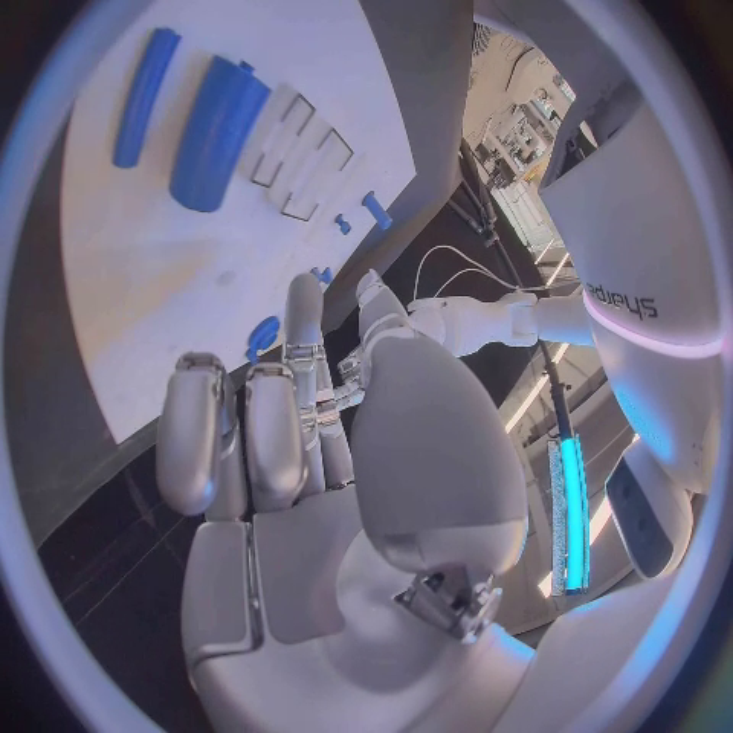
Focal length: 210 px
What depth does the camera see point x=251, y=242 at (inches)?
Relative to the camera, point x=251, y=242 sits at a depth of 6.2 in.
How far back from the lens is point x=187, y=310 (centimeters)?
The distance from the camera to point x=187, y=310 is 14.4 cm.
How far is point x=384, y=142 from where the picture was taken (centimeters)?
Point x=384, y=142 appears at a camera distance of 17.5 cm.
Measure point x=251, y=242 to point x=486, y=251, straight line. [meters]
The vector from point x=251, y=242 to point x=486, y=251 has a length of 0.804 m.
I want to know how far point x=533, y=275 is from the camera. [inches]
In camera coordinates, point x=533, y=275 has a depth of 40.7 in.
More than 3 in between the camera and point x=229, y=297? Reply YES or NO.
YES
